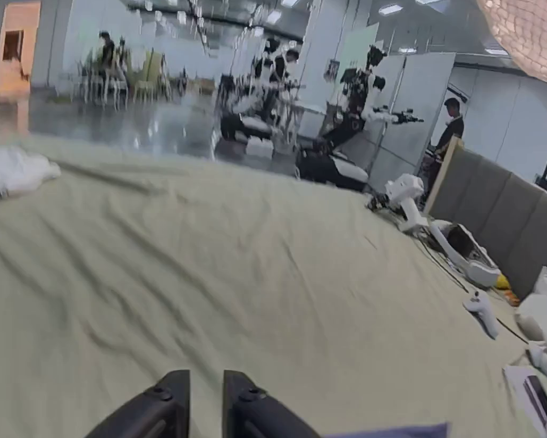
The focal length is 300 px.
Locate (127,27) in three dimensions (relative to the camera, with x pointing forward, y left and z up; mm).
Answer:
(5350, 2985, 4414)

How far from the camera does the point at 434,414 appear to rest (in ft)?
0.98

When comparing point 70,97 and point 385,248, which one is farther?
point 70,97

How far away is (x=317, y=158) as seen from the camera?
2718 millimetres

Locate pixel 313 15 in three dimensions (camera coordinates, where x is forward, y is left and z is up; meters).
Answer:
(5.145, -0.966, 3.984)

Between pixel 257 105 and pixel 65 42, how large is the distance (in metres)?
4.44

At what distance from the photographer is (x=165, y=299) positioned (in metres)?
0.33

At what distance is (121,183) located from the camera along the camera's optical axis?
1.951 feet

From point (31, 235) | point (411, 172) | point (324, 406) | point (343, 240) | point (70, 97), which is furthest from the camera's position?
point (70, 97)

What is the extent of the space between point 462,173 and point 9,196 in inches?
58.51

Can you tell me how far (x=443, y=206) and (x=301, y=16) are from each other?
668.7cm

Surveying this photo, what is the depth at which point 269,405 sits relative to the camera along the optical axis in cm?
7.6

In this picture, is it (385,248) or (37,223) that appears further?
(385,248)

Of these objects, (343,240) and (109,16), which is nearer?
(343,240)

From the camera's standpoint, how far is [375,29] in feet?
10.50

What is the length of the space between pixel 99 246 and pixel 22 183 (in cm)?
27.2

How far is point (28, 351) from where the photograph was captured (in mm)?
193

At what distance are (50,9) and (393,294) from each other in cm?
750.0

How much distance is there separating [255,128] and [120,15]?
15.622 ft

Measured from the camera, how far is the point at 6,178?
0.42m

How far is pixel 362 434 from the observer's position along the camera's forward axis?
242 mm

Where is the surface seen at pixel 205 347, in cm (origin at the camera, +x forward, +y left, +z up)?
(28.8, 6.8, -13.3)

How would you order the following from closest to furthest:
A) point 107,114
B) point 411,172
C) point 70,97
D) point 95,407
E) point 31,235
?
1. point 95,407
2. point 31,235
3. point 411,172
4. point 107,114
5. point 70,97
